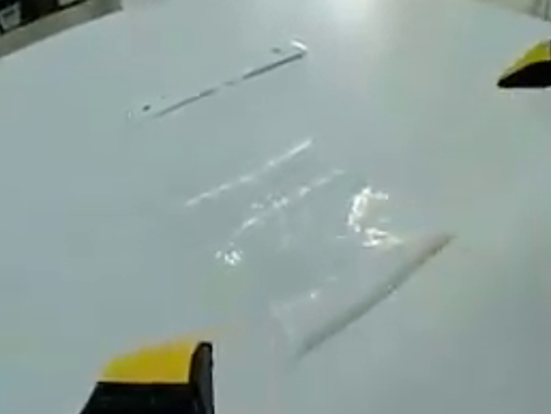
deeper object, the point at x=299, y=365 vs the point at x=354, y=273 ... The point at x=354, y=273.
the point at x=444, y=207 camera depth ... 39.8 centimeters.
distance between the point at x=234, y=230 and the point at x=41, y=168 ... 30.3 centimeters.
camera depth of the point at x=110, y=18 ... 100.4 centimeters.
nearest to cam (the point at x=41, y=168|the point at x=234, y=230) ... The point at x=234, y=230.
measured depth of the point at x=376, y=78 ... 60.0 centimeters.
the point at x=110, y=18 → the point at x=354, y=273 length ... 94.7 centimeters.
